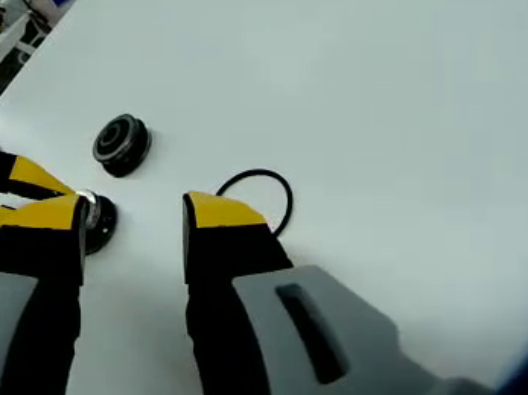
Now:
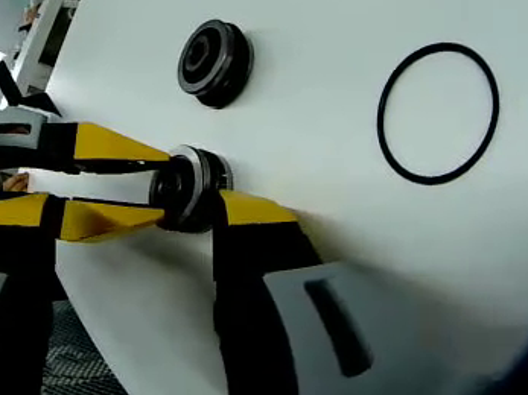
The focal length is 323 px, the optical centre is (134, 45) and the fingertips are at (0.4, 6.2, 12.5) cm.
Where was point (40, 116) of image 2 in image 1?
out of view
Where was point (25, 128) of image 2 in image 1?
out of view
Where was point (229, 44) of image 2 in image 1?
[133, 135]
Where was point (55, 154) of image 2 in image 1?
out of view
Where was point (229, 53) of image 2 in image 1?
[131, 141]
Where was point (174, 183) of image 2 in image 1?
[80, 213]
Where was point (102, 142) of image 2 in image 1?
[33, 173]
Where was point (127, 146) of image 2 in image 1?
[50, 180]
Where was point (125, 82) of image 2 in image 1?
[52, 138]
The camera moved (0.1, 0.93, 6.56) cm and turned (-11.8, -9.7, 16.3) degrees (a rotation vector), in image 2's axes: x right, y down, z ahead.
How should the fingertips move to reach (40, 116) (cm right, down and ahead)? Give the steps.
Same point in image 1: out of view, so can't triangulate
Depth by eye ~ 16.6 cm
Right of the camera ~ -5.1 cm
Down from the camera ~ 3.8 cm
From the fingertips = (right, down, depth) - fingertips = (-5.1, 3.8, 16.6) - (0.4, 6.2, 12.5) = (-5.5, -2.4, 4.1) cm
Between the fingers? no
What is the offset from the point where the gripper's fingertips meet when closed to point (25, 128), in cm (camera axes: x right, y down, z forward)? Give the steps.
Same point in image 1: out of view, so can't triangulate
Depth by eye ~ 16.6 cm
Right of the camera ~ -6.0 cm
Down from the camera ~ 4.6 cm
From the fingertips = (right, down, depth) - fingertips = (-6.0, 4.6, 16.6) - (0.4, 6.2, 12.5) = (-6.4, -1.6, 4.1) cm
Between the fingers? no
